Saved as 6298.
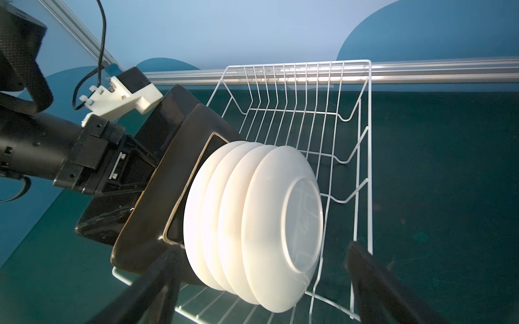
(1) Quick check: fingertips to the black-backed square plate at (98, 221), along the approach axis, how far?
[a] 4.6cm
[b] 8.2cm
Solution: [b] 8.2cm
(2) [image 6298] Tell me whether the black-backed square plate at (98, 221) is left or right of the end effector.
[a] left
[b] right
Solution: [a] left
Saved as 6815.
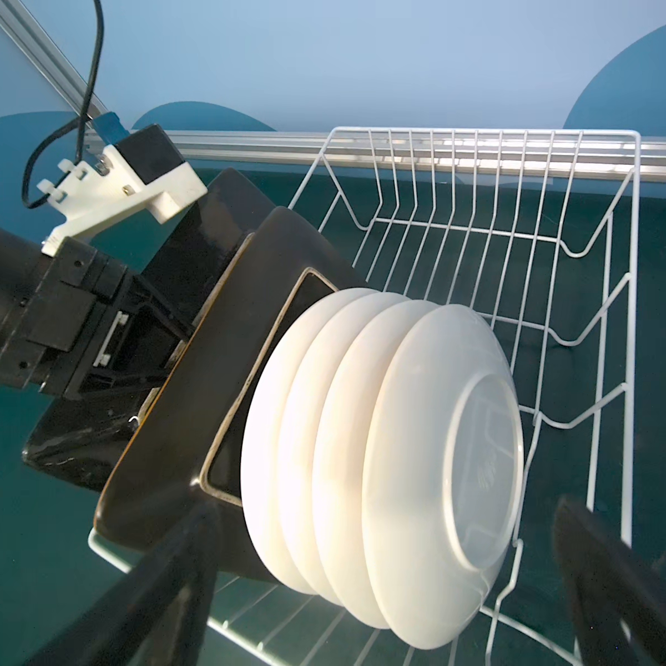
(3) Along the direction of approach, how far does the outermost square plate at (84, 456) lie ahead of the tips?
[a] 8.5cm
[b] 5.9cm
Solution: [a] 8.5cm
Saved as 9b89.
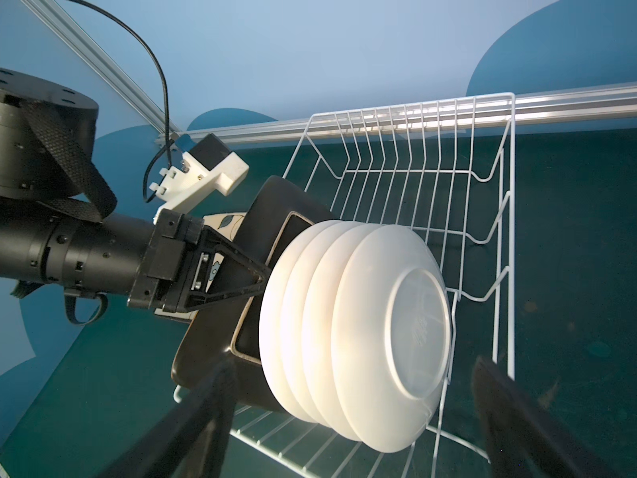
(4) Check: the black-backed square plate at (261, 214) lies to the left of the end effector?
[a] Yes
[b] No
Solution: [a] Yes
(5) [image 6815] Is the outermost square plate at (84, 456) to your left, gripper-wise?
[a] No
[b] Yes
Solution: [b] Yes
